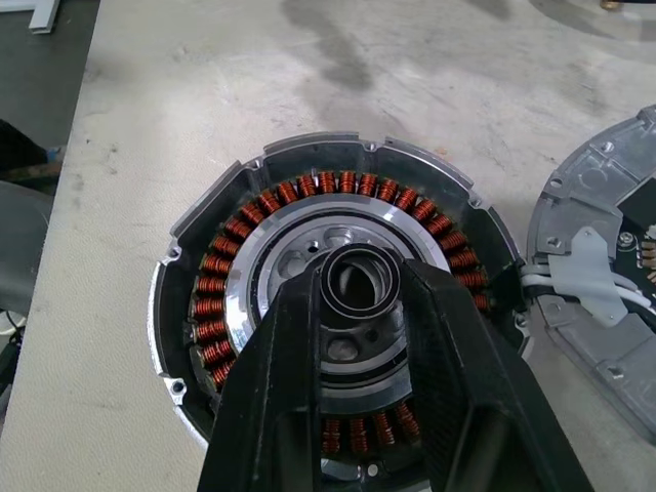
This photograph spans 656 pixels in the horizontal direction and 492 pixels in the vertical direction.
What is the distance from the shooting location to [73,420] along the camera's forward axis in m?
0.121

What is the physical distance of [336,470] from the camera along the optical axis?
0.087 m

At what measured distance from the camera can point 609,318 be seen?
0.088 metres

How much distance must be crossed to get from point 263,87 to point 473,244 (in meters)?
0.110

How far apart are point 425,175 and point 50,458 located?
0.138 meters

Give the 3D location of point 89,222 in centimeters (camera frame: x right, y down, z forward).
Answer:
(-8.6, -0.9, 14.7)

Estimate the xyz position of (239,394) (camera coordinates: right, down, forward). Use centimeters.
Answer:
(-1.3, 2.2, 6.0)

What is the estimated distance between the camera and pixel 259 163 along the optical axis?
11.8 cm

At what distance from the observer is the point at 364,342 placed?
97mm

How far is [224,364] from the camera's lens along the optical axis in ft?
0.328

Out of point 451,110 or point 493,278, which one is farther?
point 451,110

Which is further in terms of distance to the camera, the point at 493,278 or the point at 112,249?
the point at 112,249

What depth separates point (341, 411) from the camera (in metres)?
0.092

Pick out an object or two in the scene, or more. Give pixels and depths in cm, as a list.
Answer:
- motor housing (205, 296): 10.6 cm

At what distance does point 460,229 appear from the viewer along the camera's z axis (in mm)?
113

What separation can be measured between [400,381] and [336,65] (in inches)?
5.34

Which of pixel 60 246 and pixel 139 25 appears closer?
pixel 60 246

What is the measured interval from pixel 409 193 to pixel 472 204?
0.057 feet
